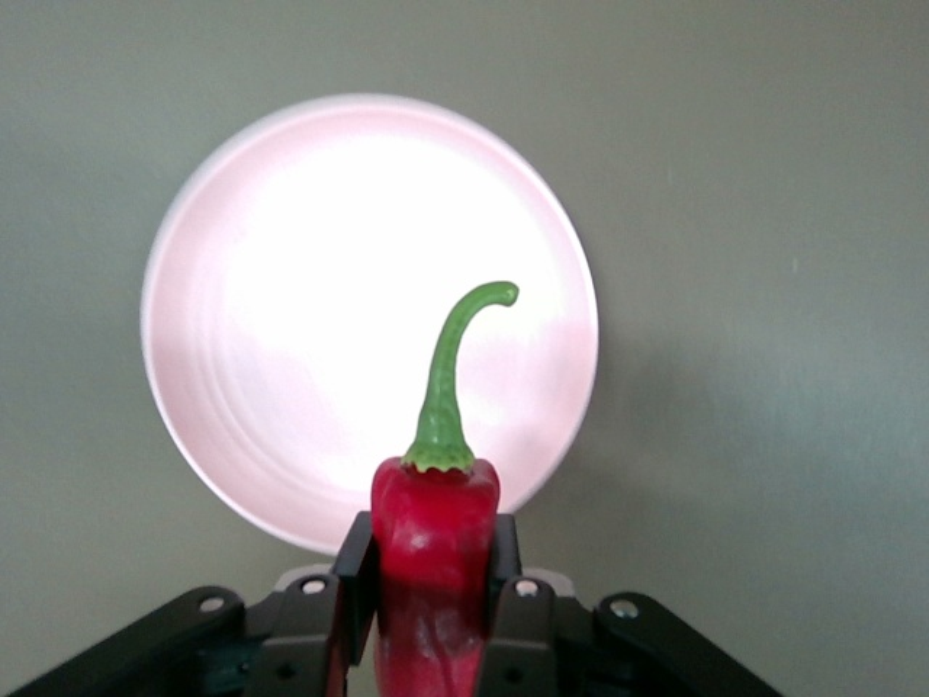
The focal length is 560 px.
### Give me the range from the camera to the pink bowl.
The photo places the pink bowl at a depth of 0.259 metres.

